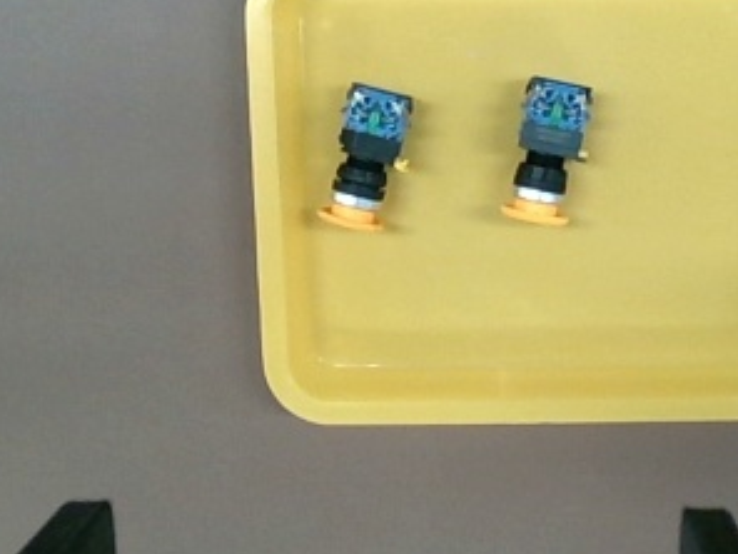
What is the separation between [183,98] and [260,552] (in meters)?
0.280

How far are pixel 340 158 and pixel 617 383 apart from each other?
205 mm

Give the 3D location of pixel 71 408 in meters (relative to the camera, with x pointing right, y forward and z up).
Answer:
(-0.177, 0.613, -0.077)

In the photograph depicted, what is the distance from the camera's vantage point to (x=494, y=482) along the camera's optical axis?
1.939 feet

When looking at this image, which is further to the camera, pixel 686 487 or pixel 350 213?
pixel 686 487

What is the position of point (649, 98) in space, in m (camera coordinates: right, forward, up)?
(0.158, 0.525, 0.100)

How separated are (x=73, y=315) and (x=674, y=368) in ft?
1.169

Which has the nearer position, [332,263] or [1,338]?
[332,263]

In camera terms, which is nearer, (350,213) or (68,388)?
(350,213)

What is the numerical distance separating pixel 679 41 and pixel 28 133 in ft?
1.235

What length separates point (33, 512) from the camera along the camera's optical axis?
632 mm

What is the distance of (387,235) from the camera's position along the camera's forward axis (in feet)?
1.844

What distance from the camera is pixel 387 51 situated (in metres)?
0.537

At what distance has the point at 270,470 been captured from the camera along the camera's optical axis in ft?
1.991

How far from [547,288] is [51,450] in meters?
0.317

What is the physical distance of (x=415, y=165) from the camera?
55.1 centimetres

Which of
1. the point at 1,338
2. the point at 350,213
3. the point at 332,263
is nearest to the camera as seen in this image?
the point at 350,213

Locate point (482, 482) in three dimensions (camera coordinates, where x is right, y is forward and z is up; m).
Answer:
(0.070, 0.592, -0.123)

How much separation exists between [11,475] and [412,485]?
24.6 cm

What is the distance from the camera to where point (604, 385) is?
55.3cm

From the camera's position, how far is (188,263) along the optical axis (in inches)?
22.93

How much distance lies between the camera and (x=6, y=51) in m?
0.565

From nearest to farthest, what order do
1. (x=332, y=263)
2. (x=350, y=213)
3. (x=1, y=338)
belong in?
1. (x=350, y=213)
2. (x=332, y=263)
3. (x=1, y=338)
